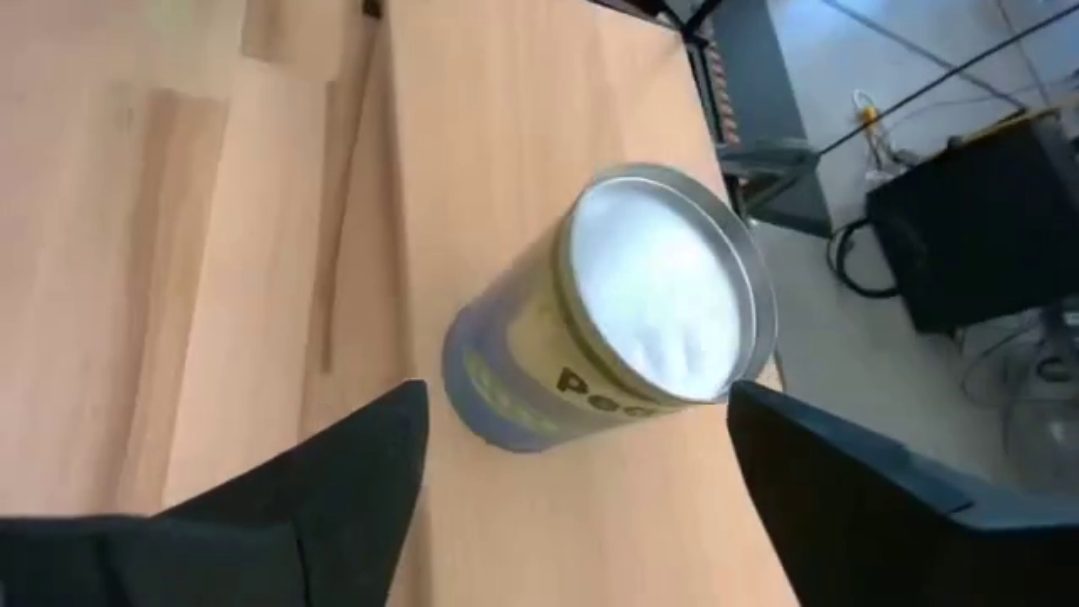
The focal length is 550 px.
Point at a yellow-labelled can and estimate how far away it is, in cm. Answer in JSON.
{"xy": [624, 312], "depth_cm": 13.6}
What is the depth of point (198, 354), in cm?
21.4
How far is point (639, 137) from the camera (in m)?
0.312
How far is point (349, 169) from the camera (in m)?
0.273
